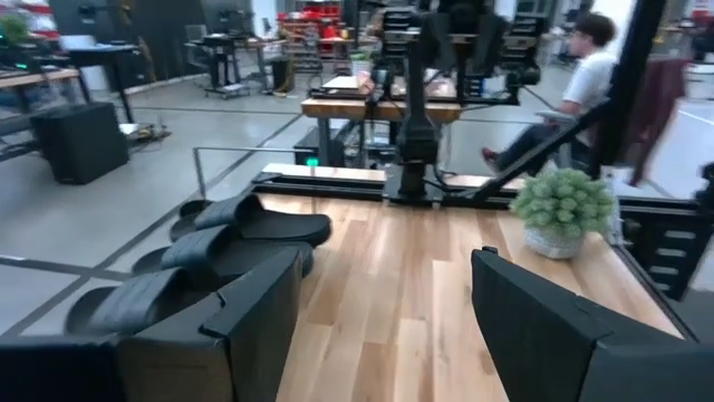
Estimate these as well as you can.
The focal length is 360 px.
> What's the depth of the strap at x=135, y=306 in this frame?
37.4 cm
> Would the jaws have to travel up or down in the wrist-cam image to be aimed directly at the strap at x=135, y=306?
Down
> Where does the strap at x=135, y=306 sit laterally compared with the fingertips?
24.5 cm to the left
